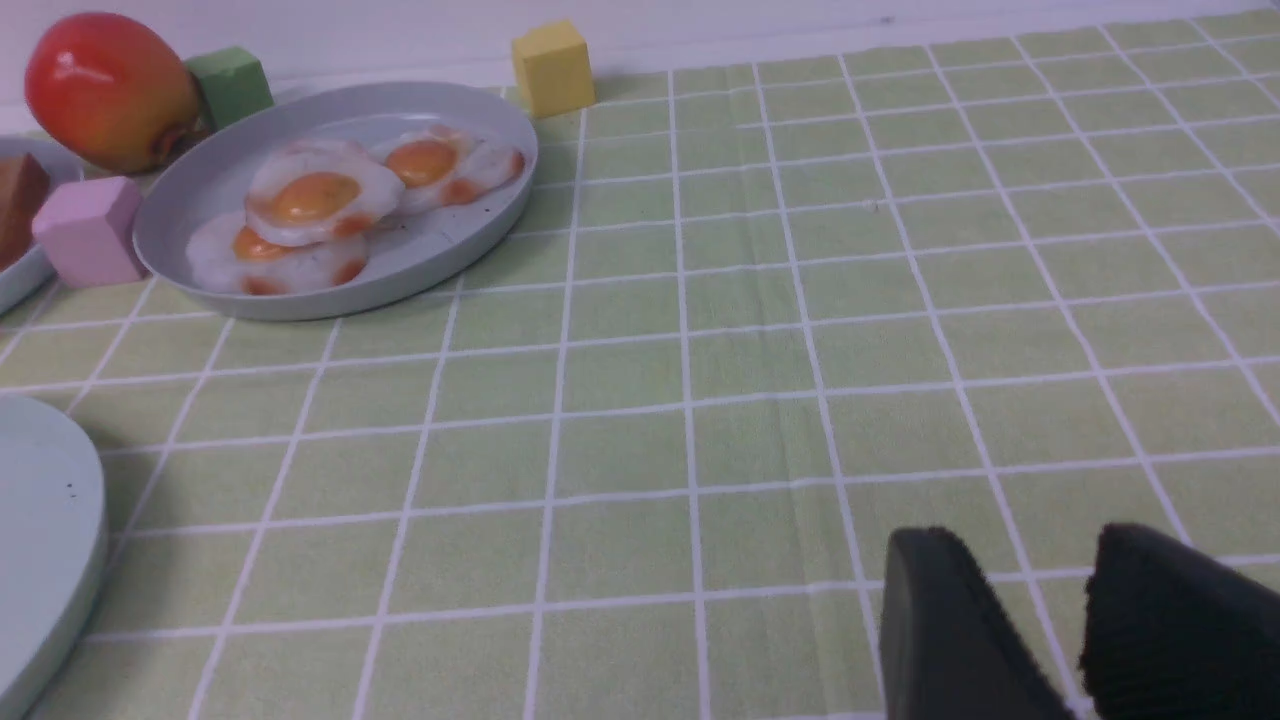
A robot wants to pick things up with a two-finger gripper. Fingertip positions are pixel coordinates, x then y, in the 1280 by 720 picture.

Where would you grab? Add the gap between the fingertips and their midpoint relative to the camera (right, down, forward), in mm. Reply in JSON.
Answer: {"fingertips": [[367, 274], [398, 337]], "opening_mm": 50, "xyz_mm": [-115, -30, 377]}

